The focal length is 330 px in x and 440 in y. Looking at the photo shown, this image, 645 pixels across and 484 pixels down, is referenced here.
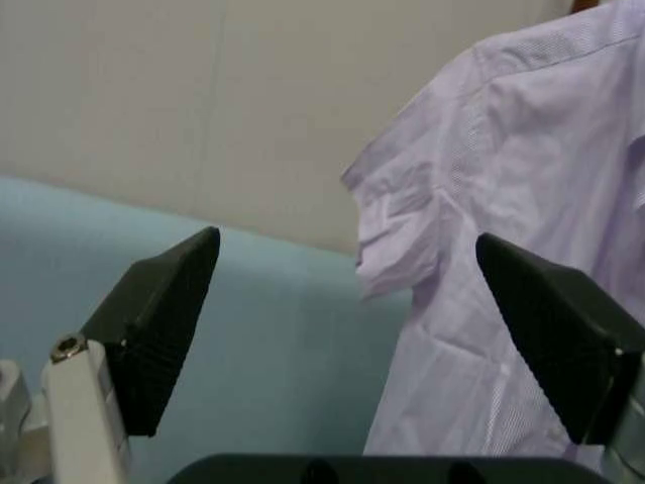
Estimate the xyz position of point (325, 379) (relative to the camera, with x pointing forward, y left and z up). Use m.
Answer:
(0.714, -0.007, -0.225)

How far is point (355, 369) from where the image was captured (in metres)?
0.73

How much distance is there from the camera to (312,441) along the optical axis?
2.408 feet

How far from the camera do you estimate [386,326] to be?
73.8 centimetres

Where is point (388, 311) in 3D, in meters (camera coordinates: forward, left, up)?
(0.735, -0.147, -0.117)

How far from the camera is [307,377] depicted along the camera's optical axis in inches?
27.54

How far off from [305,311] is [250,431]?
0.22 meters

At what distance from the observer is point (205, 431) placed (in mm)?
648

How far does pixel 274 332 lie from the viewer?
0.66 metres

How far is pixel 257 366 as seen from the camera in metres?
0.66

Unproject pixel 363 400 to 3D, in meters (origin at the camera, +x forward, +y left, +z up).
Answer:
(0.754, -0.096, -0.274)

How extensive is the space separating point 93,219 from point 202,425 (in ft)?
1.15

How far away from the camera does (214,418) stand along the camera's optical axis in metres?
0.65

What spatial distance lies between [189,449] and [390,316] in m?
0.46

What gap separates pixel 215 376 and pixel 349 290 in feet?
0.98

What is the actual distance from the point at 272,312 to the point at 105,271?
0.963ft

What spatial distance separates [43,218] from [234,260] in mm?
298

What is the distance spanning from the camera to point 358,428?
76.5 centimetres

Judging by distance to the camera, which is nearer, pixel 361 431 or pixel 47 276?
pixel 47 276
